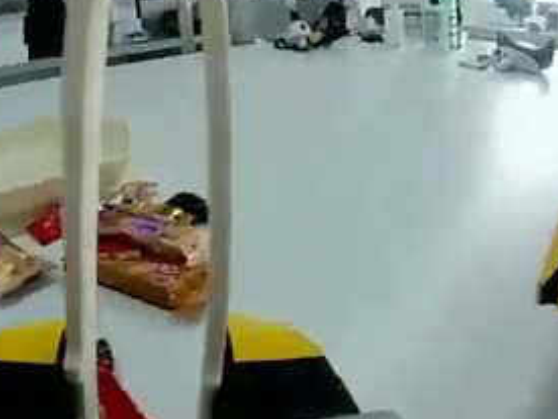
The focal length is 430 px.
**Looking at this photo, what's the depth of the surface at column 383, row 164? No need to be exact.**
Approx. 38 cm.

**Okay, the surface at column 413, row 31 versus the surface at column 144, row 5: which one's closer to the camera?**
The surface at column 413, row 31.

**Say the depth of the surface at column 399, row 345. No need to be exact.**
Approx. 19 cm.

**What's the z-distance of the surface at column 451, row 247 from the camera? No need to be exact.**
Approx. 26 cm.

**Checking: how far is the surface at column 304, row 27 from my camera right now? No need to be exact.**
Approx. 122 cm.

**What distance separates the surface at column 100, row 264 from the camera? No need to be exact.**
Approx. 21 cm.

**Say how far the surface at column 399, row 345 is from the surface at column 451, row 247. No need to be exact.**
Approx. 10 cm.

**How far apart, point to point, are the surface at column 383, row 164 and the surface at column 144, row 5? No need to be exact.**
Approx. 285 cm.

